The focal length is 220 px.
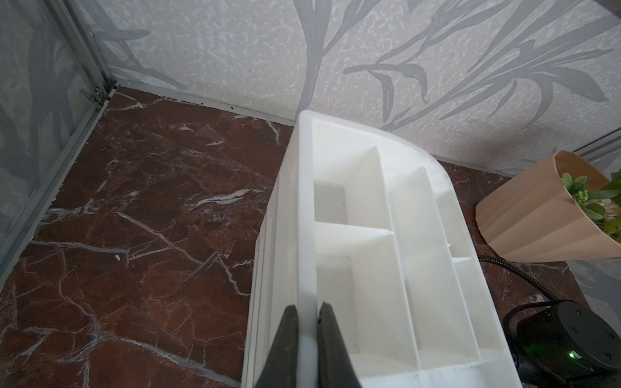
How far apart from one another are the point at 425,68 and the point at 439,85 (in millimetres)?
58

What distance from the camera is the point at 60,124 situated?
367 millimetres

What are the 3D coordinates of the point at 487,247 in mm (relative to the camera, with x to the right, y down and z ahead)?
(428, 123, 521)

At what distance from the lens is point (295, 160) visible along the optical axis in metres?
0.135

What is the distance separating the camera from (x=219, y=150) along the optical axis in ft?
1.348

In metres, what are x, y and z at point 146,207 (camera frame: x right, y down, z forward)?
(-0.247, 0.021, 0.331)

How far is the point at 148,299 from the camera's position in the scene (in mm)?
284

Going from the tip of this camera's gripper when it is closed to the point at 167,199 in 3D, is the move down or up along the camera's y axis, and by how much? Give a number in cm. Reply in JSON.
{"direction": "up", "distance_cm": 4.0}

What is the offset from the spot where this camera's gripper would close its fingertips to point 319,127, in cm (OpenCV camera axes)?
(0.8, -9.8, 7.4)

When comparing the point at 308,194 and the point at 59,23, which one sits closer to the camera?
the point at 308,194

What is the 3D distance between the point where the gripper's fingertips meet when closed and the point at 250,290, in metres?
0.261

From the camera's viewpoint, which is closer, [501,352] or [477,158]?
[501,352]

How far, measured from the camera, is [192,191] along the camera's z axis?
36.3cm

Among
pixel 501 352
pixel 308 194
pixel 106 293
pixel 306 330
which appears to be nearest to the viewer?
pixel 306 330

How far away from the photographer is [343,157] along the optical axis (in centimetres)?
19.7

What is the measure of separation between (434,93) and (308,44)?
0.296 meters

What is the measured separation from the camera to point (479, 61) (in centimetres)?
42.5

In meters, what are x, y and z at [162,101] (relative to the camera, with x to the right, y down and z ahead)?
(-0.282, -0.166, 0.419)

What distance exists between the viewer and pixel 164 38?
0.377m

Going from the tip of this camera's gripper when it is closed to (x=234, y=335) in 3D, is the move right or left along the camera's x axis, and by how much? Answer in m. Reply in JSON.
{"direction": "left", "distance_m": 0.102}

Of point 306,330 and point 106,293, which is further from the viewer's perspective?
point 106,293

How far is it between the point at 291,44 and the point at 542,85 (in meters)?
0.540

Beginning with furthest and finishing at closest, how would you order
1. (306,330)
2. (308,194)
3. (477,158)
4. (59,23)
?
(477,158), (59,23), (308,194), (306,330)

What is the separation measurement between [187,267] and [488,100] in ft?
2.241

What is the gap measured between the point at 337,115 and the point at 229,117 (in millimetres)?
245

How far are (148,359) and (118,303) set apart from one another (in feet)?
0.245

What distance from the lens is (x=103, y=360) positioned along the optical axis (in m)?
0.248
